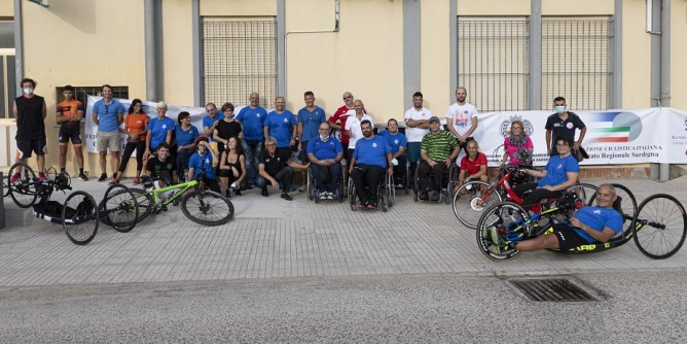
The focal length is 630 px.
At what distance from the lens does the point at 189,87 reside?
13.6 meters

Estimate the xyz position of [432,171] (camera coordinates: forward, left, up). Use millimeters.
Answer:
(11242, -1584, 9)

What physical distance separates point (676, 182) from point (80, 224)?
11.6 m

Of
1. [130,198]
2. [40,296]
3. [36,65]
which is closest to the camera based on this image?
[40,296]

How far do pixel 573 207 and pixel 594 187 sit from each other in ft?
4.13

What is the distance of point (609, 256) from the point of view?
25.2ft

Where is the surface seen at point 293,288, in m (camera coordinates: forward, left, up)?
(6.53, 0.52, -1.21)

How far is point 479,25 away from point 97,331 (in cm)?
1102

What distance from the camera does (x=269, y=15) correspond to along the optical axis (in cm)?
1362

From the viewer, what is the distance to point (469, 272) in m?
7.02

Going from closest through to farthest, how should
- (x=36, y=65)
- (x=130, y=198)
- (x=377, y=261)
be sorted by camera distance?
(x=377, y=261) < (x=130, y=198) < (x=36, y=65)

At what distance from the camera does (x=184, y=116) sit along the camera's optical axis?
476 inches

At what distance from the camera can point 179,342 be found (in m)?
4.96

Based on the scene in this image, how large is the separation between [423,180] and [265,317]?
6.19 meters

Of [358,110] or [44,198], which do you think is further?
[358,110]

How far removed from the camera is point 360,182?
34.6ft

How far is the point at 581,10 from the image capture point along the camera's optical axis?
13.9 meters

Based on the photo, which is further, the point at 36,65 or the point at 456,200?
the point at 36,65

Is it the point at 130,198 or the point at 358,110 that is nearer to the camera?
the point at 130,198

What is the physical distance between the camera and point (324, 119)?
1250 centimetres

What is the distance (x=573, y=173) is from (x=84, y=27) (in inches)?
406

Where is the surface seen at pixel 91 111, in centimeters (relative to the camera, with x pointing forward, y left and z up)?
(1297, 518, 124)

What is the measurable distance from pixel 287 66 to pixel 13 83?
19.2 feet
